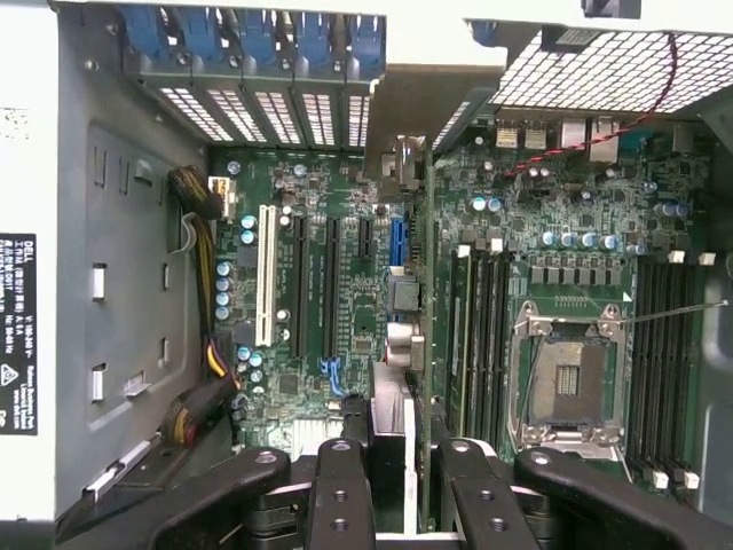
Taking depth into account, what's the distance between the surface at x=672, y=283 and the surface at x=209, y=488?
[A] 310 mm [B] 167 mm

[A]

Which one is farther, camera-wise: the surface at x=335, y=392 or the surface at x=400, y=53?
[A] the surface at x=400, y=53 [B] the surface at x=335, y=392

[B]

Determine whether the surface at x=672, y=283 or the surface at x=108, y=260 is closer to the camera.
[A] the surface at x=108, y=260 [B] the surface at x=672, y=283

[A]

